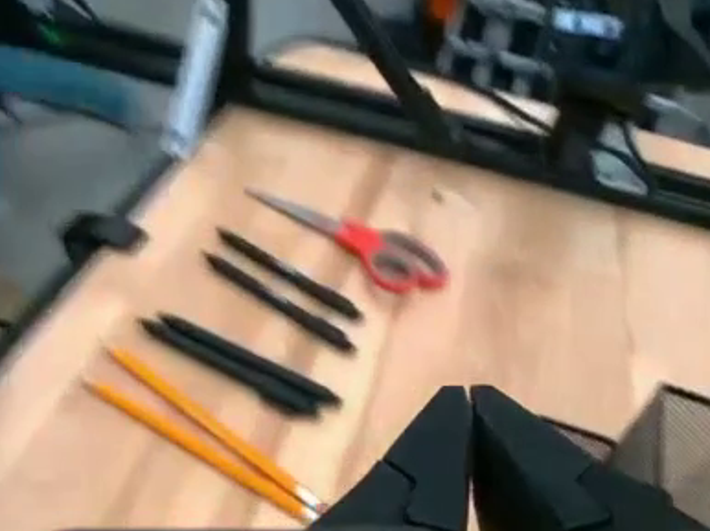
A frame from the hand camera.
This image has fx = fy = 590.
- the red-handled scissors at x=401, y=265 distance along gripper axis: 14.7 in
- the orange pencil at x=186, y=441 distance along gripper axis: 8.4 in
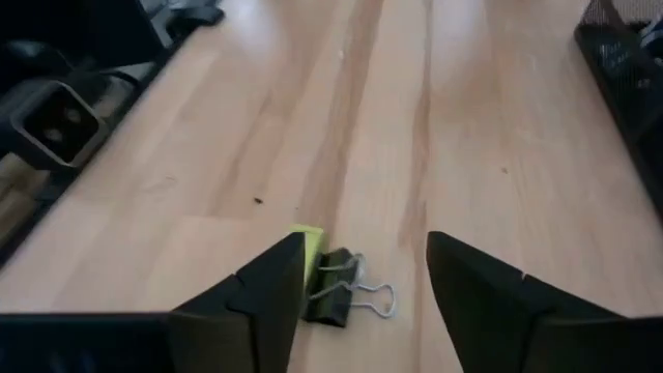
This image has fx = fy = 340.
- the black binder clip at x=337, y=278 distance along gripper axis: 1.3 in
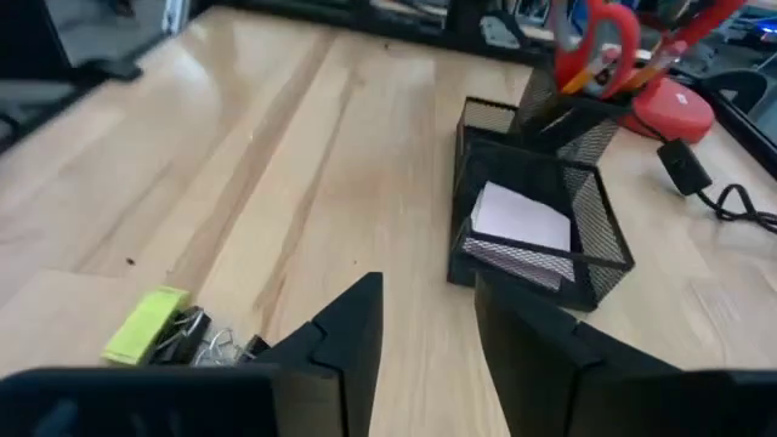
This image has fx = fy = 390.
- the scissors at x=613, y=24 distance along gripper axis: 6.8 in
